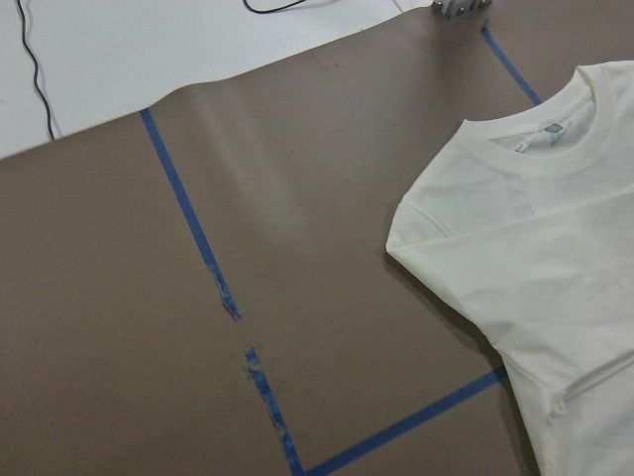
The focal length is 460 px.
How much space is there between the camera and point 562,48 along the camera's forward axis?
0.547 meters

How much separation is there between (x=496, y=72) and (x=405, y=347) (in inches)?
13.25

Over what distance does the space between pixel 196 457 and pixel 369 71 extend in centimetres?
42.3

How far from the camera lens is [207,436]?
0.372 meters

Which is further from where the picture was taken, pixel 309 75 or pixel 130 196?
pixel 309 75

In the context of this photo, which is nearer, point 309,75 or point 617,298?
point 617,298

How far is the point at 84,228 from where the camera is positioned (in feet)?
1.427

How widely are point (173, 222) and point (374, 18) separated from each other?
0.463 metres

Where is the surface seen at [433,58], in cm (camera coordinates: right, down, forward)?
(13.4, -21.1, 53.2)

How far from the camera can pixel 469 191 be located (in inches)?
18.41

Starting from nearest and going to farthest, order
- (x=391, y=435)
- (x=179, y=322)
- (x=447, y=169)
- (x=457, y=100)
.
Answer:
(x=391, y=435)
(x=179, y=322)
(x=447, y=169)
(x=457, y=100)

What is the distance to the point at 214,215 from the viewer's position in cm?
44.6

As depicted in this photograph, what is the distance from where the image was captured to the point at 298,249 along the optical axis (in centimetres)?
43.7

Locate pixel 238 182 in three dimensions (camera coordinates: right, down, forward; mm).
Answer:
(-79, -58, 460)

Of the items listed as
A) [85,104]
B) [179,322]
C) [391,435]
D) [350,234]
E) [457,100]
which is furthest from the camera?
[85,104]

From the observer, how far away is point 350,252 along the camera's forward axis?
0.439 meters

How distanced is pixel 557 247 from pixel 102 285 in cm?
43.0

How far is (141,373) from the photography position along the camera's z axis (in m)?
0.389

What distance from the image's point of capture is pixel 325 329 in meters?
0.409

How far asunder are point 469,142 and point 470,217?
88 mm

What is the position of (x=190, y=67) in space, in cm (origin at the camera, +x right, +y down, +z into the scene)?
(-17.7, -24.1, 64.3)

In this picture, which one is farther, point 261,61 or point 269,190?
point 261,61

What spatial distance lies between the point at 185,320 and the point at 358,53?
0.351 metres
